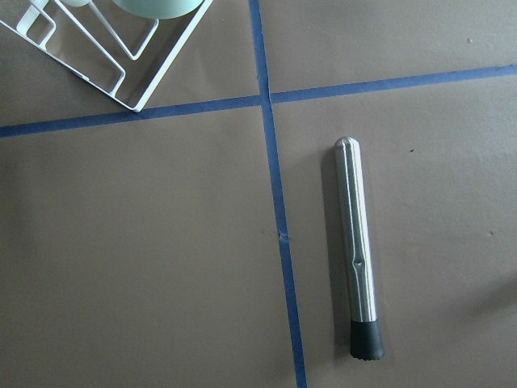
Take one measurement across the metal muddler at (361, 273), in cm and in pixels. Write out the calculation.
Real size: about 20.8 cm
Edge pixels: (350, 137), (368, 359)
Apparent size = sqrt((368 - 350)^2 + (359 - 137)^2) = 223 px
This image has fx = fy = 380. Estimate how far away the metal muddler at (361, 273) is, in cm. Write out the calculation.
Depth = focal length * real size / apparent size = 380 * 20.8 / 223 = 35.4 cm
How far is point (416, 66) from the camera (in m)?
0.37
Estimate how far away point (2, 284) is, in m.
0.36
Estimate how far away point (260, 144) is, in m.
0.36
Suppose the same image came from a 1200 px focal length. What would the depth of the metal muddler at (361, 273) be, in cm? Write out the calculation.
Depth = focal length * real size / apparent size = 1200 * 20.8 / 223 = 111.9 cm
